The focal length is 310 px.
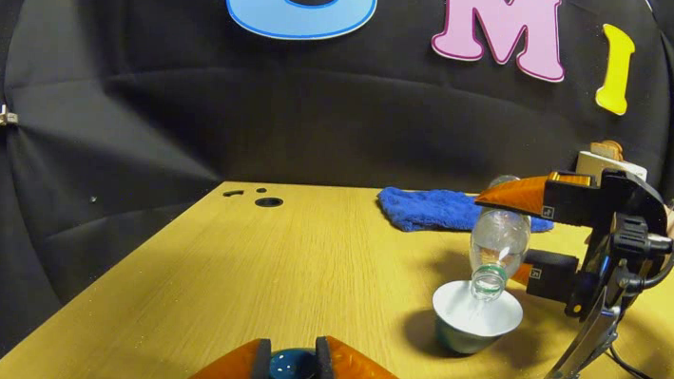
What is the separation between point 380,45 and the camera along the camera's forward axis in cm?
52.0

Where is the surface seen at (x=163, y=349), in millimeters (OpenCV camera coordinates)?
(-134, 147, 184)

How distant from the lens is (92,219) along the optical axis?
512mm

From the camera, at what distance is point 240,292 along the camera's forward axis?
28.7 cm

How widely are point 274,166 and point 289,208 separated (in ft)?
0.46

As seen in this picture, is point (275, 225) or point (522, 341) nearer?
point (522, 341)

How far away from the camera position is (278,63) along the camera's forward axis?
52.8 centimetres

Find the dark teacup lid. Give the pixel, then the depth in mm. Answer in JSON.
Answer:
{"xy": [293, 369], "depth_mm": 108}

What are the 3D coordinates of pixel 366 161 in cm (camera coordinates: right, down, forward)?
(6.3, -6.9, 64.1)

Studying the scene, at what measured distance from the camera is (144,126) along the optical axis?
55.2 cm

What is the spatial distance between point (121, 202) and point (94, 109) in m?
0.25

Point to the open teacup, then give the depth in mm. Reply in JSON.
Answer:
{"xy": [475, 318], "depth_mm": 222}

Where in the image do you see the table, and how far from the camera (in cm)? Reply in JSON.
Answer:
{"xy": [247, 273], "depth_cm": 32.9}

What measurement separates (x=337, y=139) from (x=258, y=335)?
0.47 metres

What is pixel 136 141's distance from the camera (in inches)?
21.61

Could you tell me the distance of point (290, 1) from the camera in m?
0.46

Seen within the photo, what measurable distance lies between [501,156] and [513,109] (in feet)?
0.41

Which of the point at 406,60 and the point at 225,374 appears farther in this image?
the point at 406,60

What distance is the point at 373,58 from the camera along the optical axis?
1.746ft

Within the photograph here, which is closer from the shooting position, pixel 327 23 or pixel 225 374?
pixel 225 374
